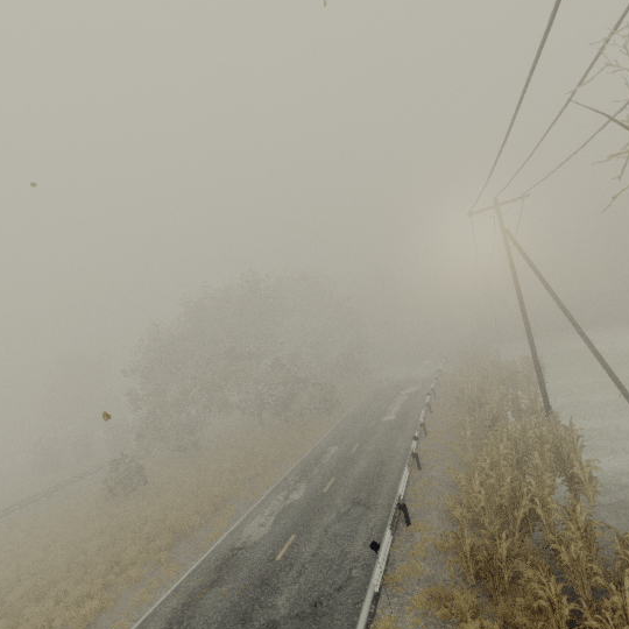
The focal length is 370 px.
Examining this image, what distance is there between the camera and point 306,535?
13.8 meters

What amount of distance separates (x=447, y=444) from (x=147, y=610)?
15.6m

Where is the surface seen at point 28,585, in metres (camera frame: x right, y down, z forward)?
(-12.26, 11.65, 15.37)

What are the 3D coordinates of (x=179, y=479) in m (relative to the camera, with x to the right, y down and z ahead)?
(-9.28, 11.43, 25.10)

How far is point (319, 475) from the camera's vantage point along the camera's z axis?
64.6ft

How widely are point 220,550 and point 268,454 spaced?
1119 cm

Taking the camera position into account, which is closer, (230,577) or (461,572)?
(461,572)

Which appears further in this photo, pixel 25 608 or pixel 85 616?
pixel 25 608

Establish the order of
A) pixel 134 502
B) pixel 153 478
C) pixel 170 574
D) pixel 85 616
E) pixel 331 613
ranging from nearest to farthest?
1. pixel 331 613
2. pixel 85 616
3. pixel 170 574
4. pixel 134 502
5. pixel 153 478

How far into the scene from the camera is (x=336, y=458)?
21860 mm

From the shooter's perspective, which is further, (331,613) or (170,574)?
(170,574)

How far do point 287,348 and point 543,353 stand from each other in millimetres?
31189

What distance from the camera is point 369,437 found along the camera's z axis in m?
24.4

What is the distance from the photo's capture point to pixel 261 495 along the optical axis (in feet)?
64.2

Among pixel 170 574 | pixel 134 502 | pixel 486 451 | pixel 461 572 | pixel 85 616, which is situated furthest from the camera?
pixel 134 502
